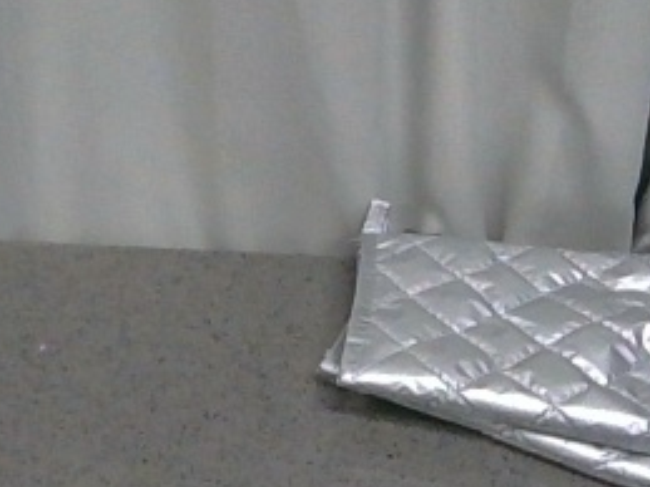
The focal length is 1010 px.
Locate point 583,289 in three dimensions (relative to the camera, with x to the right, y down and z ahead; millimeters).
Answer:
(143, 26, 584)

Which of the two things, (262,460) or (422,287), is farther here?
(422,287)

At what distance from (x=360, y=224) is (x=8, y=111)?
23.0 centimetres

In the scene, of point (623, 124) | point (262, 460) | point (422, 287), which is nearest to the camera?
point (262, 460)

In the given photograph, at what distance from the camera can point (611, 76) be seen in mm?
595

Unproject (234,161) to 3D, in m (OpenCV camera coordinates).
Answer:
(-0.057, -0.050, 0.620)

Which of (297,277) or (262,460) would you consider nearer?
(262,460)

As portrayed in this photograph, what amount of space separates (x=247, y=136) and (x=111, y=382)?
0.579ft

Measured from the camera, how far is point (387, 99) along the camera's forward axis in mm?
611

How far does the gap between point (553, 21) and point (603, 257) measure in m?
0.14

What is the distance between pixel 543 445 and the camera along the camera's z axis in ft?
1.66

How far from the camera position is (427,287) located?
1.869ft

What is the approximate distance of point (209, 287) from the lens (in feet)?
2.01

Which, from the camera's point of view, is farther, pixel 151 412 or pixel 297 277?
pixel 297 277

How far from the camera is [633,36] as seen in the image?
0.58 m

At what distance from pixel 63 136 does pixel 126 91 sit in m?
0.05

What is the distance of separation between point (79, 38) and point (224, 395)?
22.5cm

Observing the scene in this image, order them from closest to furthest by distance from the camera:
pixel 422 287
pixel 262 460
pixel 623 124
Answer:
1. pixel 262 460
2. pixel 422 287
3. pixel 623 124

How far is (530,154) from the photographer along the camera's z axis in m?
0.63

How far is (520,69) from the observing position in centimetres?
61.0

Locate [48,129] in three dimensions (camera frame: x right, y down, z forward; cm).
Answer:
(-17.0, -7.0, 60.4)

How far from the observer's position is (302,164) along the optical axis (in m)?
0.62

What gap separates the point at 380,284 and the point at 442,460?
10.8cm
